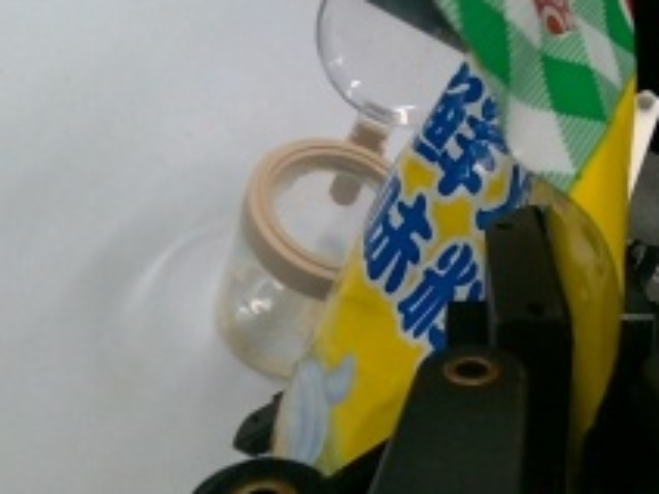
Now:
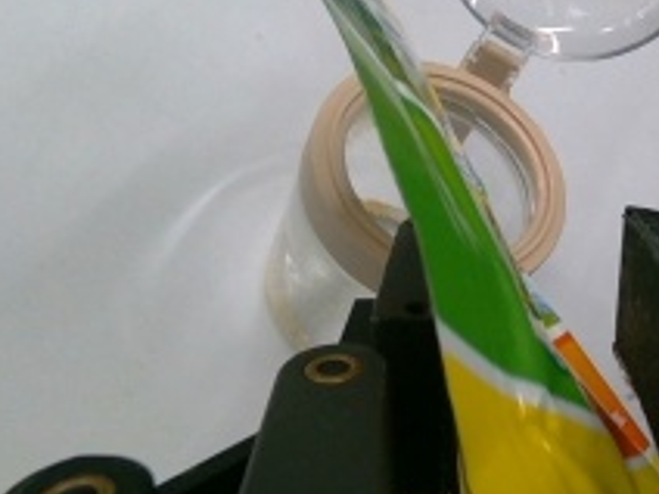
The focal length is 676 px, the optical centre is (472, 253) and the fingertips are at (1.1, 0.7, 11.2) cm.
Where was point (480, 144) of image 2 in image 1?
[369, 195]
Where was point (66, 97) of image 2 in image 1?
[45, 194]
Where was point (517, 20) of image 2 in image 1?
[381, 104]
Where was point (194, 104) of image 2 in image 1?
[145, 190]
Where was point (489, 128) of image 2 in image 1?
[374, 182]
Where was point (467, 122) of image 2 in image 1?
[358, 179]
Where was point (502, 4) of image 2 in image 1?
[370, 94]
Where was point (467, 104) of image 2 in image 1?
[356, 165]
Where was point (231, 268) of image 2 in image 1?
[188, 310]
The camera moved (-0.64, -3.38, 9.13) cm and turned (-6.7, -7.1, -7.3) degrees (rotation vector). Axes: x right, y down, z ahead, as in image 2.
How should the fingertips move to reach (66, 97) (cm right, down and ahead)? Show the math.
Same point in image 1: (45, 194)
Lens distortion: small
Corrected for the turn = (45, 194) rotated by (6.7, 7.1, 7.3) degrees = (162, 73)
Disparity in x = 162 − 66 = 96 px
Pixels from centre = 162 − 472 = -310 px
Depth = (focal length × move right − pixels from centre × move ahead) / disparity = (676 × (-0.64) − (-310) × 9.13) / 96 = (-432.64 − (-2830.3)) / 96 = 2397.66 / 96 = 25.0 cm
Right of the camera ≈ -15.2 cm
Down from the camera ≈ -5.8 cm
From the fingertips = (right, down, depth) − fingertips = (-15.2, -5.8, 25.0) − (1.1, 0.7, 11.2) = (-16.3, -6.5, 13.8) cm
Between the fingers? no
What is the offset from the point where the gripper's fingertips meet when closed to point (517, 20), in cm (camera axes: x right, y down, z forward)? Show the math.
Same point in image 1: (381, 104)
Lens distortion: small
Corrected for the turn = (381, 104) rotated by (6.7, 7.1, 7.3) degrees = (489, 15)
Disparity in x = 489 − 517 = -28 px
Pixels from centre = 489 − 472 = 17 px
Depth = (focal length × move right − pixels from centre × move ahead) / disparity = (676 × (-0.64) − 17 × 9.13) / (-28) = (-432.64 − 155.21) / (-28) = -587.85 / (-28) = 21.0 cm
Right of the camera = (x − centre x) × depth / focal length = (517 − 472) × 21.0 / 676 = 1.4 cm
Down from the camera = (y − centre y) × depth / focal length = (20 − 253) × 21.0 / 676 = -7.2 cm
From the fingertips = (right, down, depth) − fingertips = (1.4, -7.2, 21.0) − (1.1, 0.7, 11.2) = (0.3, -7.9, 9.8) cm
Between the fingers? no
